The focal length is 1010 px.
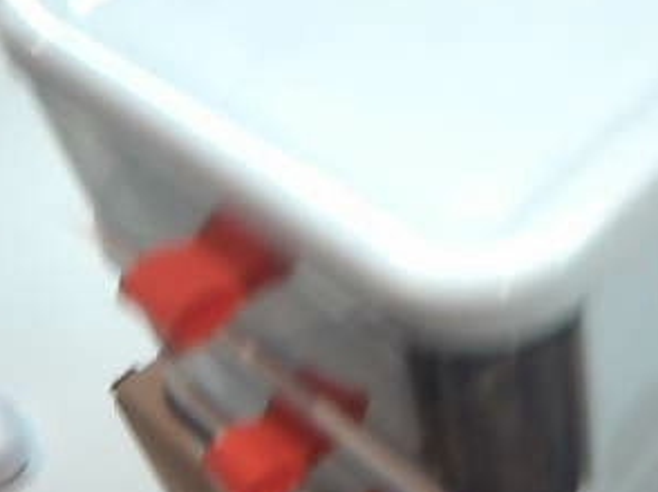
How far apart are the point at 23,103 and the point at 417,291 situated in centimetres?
58.1

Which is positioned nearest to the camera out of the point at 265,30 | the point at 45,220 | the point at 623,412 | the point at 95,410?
the point at 623,412

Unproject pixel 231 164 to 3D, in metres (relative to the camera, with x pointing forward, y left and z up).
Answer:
(0.150, 0.014, 0.012)

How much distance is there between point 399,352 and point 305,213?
2.5 cm

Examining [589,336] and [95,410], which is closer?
[589,336]

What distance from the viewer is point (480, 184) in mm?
134

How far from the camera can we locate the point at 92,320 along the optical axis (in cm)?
50.5

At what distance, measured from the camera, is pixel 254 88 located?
15.9 cm

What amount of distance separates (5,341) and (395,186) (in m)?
0.41

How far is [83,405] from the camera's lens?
1.530 ft

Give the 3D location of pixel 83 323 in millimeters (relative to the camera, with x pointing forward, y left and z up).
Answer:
(505, 114, -36)

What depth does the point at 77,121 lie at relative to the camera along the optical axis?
18.5 centimetres

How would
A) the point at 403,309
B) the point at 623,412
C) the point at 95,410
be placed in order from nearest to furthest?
the point at 403,309 < the point at 623,412 < the point at 95,410

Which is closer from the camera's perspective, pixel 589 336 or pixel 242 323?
pixel 589 336

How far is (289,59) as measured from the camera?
0.534 ft

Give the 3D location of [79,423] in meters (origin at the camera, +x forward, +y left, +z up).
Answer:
(0.461, 0.105, -0.076)

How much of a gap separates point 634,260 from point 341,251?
0.126 ft

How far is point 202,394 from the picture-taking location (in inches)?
9.70

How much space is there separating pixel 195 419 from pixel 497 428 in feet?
0.45

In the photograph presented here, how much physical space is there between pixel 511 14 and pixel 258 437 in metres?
0.10

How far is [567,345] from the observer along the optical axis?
0.425ft

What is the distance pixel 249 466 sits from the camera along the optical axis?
0.680 feet

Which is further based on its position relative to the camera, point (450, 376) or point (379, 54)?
point (379, 54)
